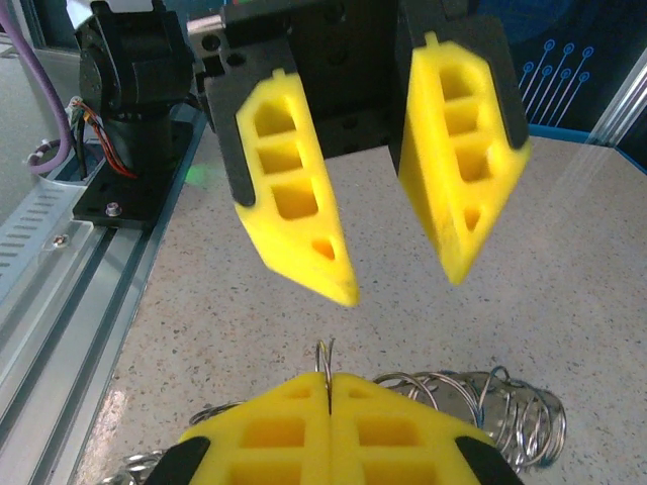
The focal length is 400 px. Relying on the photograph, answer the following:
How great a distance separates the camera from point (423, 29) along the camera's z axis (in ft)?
0.361

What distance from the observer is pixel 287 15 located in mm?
113

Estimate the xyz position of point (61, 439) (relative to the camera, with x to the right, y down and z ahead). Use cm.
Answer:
(-15.0, 10.9, 22.2)

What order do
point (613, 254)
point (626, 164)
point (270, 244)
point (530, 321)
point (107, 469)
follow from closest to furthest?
point (270, 244)
point (107, 469)
point (530, 321)
point (613, 254)
point (626, 164)

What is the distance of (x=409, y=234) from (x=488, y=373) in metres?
0.167

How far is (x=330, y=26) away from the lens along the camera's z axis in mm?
118

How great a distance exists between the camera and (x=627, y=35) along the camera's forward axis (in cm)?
65.9

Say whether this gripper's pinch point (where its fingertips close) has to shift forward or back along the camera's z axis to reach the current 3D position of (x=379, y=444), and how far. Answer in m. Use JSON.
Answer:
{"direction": "back", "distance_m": 0.022}

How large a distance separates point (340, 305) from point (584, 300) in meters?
0.250

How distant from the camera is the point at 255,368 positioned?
10.81 inches

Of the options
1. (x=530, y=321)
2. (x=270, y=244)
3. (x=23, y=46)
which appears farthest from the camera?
(x=530, y=321)

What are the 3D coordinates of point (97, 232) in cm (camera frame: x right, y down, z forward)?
(-20.0, -1.2, 34.5)

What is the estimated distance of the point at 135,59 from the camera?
313mm

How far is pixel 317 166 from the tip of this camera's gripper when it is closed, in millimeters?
57

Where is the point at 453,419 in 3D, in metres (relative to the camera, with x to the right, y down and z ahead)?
(0.022, 0.030, 0.068)

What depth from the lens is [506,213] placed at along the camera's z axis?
48.3 centimetres

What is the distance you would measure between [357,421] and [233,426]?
21 mm

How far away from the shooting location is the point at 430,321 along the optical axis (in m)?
0.333

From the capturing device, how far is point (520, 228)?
463 millimetres

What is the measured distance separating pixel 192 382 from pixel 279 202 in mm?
198

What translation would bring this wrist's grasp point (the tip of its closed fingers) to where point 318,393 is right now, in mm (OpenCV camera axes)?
(-3, -5, -14)

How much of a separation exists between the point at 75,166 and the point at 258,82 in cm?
38.9

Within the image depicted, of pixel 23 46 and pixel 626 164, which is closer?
pixel 23 46

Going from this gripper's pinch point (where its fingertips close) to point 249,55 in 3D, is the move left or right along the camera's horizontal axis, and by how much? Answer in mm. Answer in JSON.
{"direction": "left", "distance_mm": 23}

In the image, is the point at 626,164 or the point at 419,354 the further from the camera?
the point at 626,164

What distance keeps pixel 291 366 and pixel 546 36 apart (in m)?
0.696
